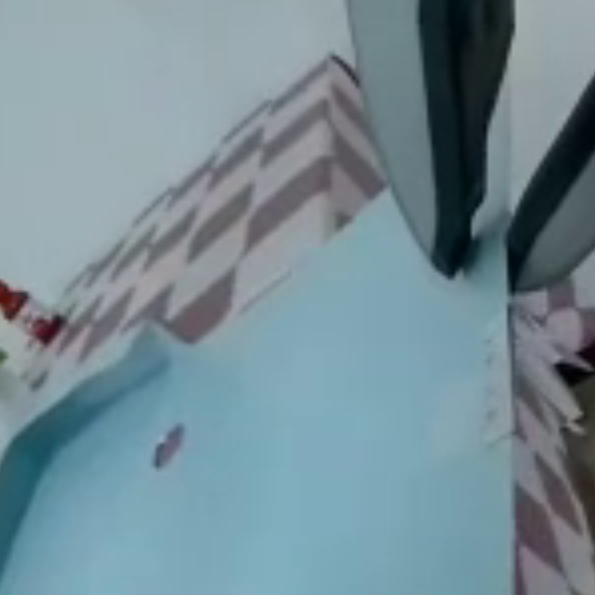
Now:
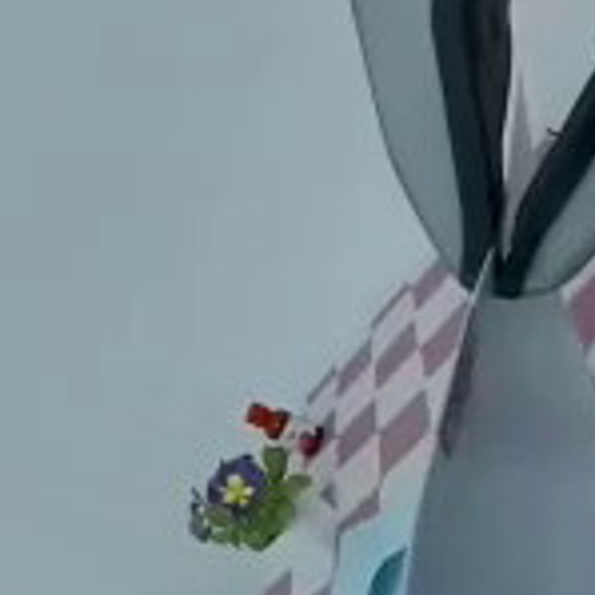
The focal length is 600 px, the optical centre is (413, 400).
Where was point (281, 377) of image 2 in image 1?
[39, 262]
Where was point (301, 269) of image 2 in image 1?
[68, 153]
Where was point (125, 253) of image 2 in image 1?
out of view
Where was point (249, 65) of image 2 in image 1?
out of view
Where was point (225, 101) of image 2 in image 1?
out of view
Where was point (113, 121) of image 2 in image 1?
out of view
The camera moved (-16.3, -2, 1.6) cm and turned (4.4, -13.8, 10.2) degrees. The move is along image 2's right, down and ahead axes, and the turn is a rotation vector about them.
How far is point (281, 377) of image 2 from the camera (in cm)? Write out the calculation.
Match in image 1: (39, 262)
Lens distortion: too large to triangulate
Estimated depth ≈ 88.3 cm
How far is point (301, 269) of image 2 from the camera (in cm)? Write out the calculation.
Match in image 1: (68, 153)
Lens distortion: too large to triangulate
Estimated depth ≈ 78.1 cm
